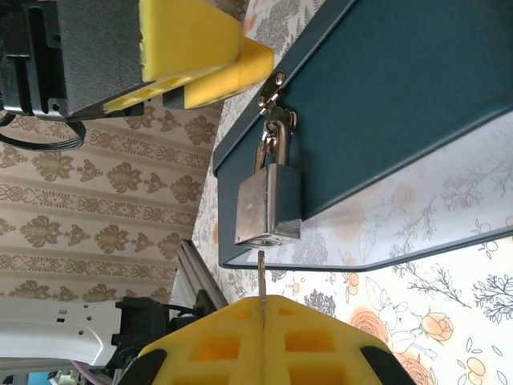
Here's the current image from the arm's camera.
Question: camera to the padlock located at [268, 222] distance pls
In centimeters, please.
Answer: about 10 centimeters

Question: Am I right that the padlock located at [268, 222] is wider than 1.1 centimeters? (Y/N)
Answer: Y

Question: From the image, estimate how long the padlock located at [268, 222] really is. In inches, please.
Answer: about 2 inches

